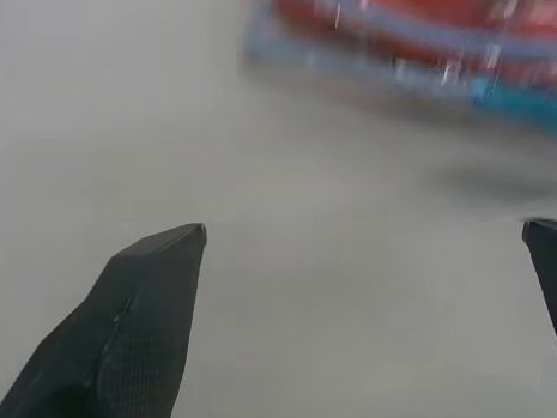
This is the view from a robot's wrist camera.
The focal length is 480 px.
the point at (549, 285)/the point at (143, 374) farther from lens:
the point at (549, 285)
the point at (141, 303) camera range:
6.9 cm
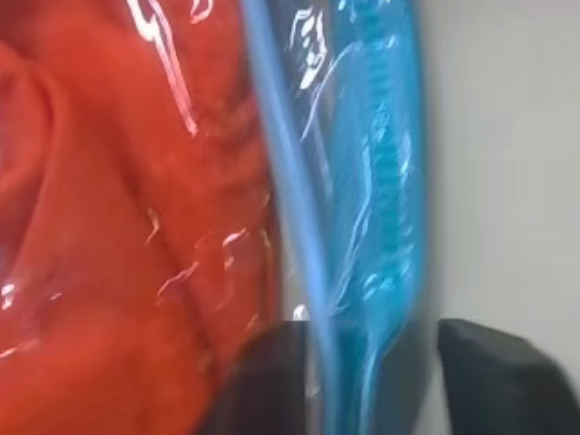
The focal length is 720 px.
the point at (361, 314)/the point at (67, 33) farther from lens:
the point at (67, 33)
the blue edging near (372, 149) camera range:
10.7 cm
